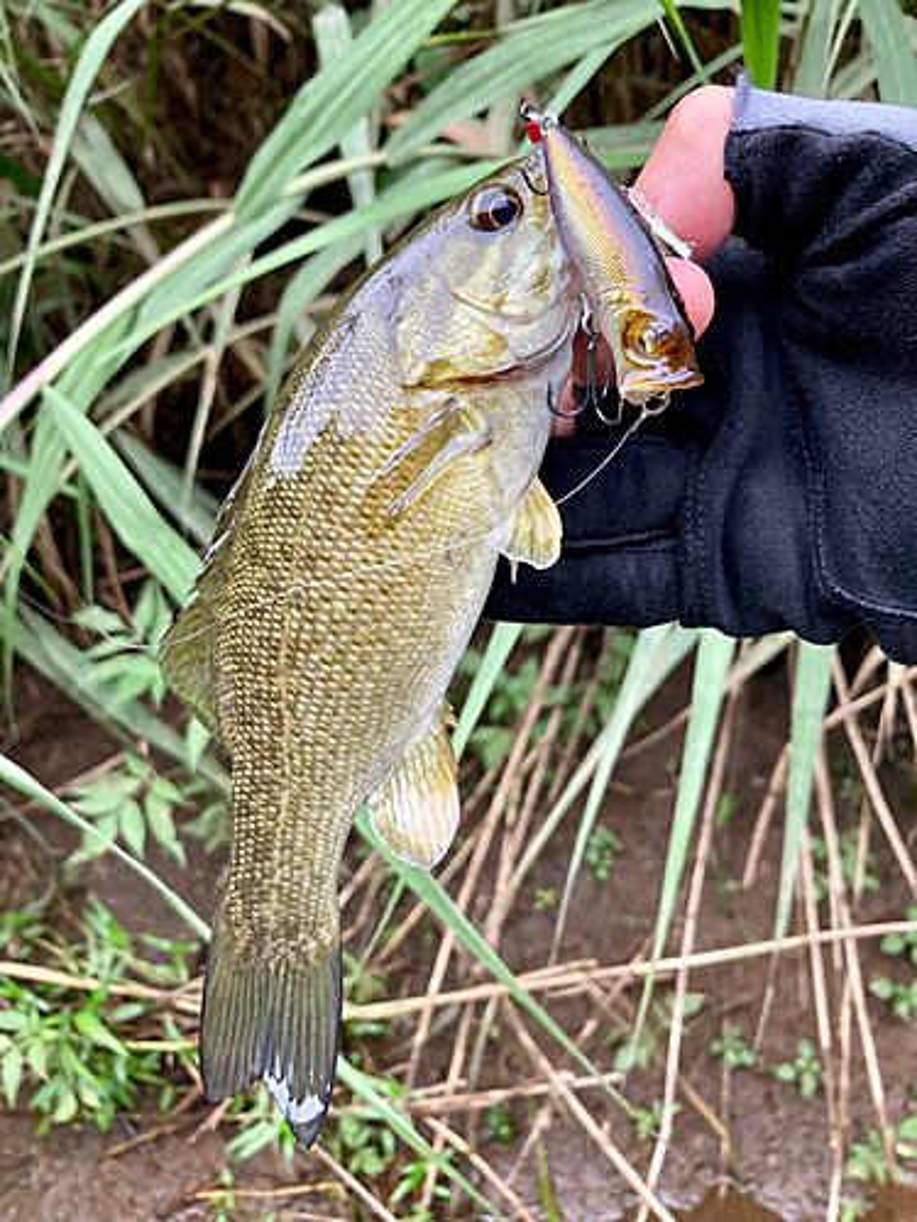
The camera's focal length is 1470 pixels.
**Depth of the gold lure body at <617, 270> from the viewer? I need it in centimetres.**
28.1 centimetres

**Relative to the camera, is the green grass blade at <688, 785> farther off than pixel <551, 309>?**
yes

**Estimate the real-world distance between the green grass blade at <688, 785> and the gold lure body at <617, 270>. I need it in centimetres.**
17.2 centimetres

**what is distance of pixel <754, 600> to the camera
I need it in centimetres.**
35.2 centimetres

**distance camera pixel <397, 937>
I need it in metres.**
0.535 metres

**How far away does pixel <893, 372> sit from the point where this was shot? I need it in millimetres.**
329 millimetres

